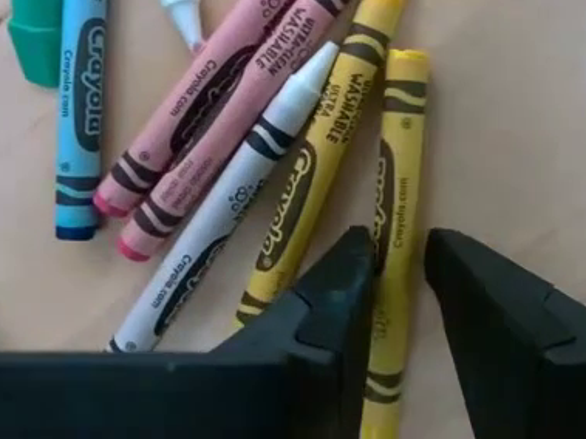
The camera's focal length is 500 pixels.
Please tell me if, in the camera image, the end effector must shift up or down to be aimed at the yellow crayon seen at column 393, row 231.
a: down
b: up
Answer:
b
Hey, is the crayons seen at column 238, row 129 within 0.08m of your fingertips right now?
a: No
b: Yes
Answer:
b
distance camera the yellow crayon seen at column 393, row 231
a: 0.10m
b: 0.21m
Answer:
a
